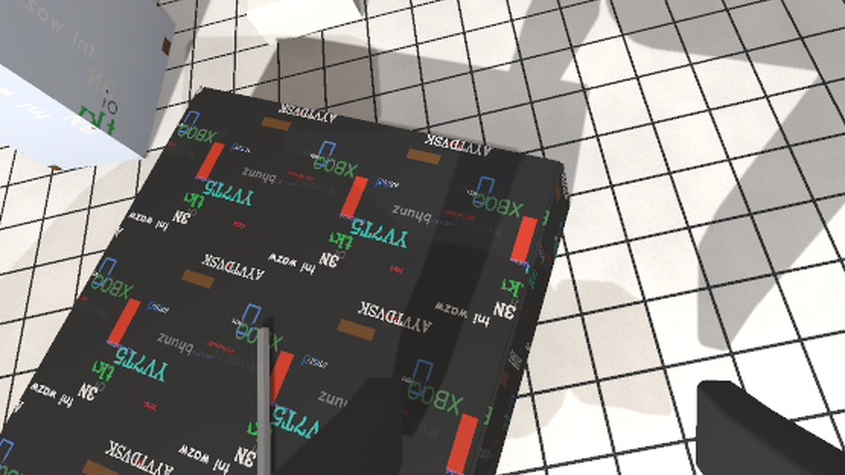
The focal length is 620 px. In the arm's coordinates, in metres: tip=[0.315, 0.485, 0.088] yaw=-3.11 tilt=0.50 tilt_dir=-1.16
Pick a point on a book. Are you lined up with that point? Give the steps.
Book: pixel (332, 299)
Spot straight below the gripper: (561, 431)
Gap right in the image ≈ -0.058 m
Gap up in the image ≈ 0.032 m
Image right, in the arm's axes = (cos(yaw), sin(yaw)) = (cos(-3.11), sin(-3.11)) = (-1.000, -0.032)
Image up, in the arm's axes = (-sin(yaw), cos(yaw)) = (0.032, -1.000)
Move = gap right × image right + gap up × image up = -0.058 × (-1.000, -0.032) + 0.032 × (0.032, -1.000) = (0.059, -0.030) m
New position = tip + move = (0.315, 0.485) + (0.059, -0.030) = (0.374, 0.455) m
Distance to move = √(0.059² + (-0.030)²) = 0.066 m
Lined up (within 0.02 m)? 0.066 ≥ 0.02, so no
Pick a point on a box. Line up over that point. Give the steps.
Box: pixel (72, 38)
Spot straight below the gripper: (561, 431)
Gap right in the image ≈ -0.157 m
Gap up in the image ≈ 0.121 m
Image right, in the arm's axes = (cos(yaw), sin(yaw)) = (cos(-3.11), sin(-3.11)) = (-1.000, -0.032)
Image up, in the arm's axes = (-sin(yaw), cos(yaw)) = (0.032, -1.000)
Move = gap right × image right + gap up × image up = -0.157 × (-1.000, -0.032) + 0.121 × (0.032, -1.000) = (0.161, -0.116) m
New position = tip + move = (0.315, 0.485) + (0.161, -0.116) = (0.476, 0.369) m
Distance to move = √(0.161² + (-0.116)²) = 0.198 m
Lined up to begin with (within 0.02 m)? 0.198 ≥ 0.02, so no
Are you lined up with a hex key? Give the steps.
Hex key: pixel (264, 405)
Spot straight below the gripper: (561, 431)
Gap right in the image ≈ -0.071 m
Gap up in the image ≈ 0.004 m
Image right, in the arm's axes = (cos(yaw), sin(yaw)) = (cos(-3.11), sin(-3.11)) = (-1.000, -0.032)
Image up, in the arm's axes = (-sin(yaw), cos(yaw)) = (0.032, -1.000)
Move = gap right × image right + gap up × image up = -0.071 × (-1.000, -0.032) + 0.004 × (0.032, -1.000) = (0.071, -0.002) m
New position = tip + move = (0.315, 0.485) + (0.071, -0.002) = (0.386, 0.483) m
Distance to move = √(0.071² + (-0.002)²) = 0.071 m
Lined up (within 0.02 m)? 0.071 ≥ 0.02, so no
